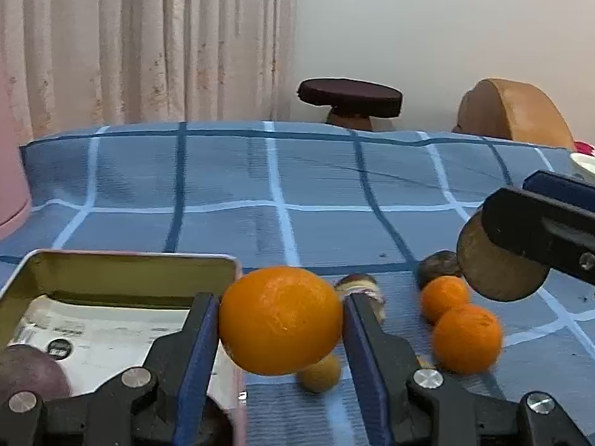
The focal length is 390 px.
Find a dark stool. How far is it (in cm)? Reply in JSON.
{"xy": [353, 99], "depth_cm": 206.6}
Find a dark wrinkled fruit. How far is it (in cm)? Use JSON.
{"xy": [444, 263], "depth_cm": 28.7}
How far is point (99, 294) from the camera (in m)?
0.256
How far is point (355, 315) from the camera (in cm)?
10.6
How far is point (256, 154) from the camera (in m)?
0.445
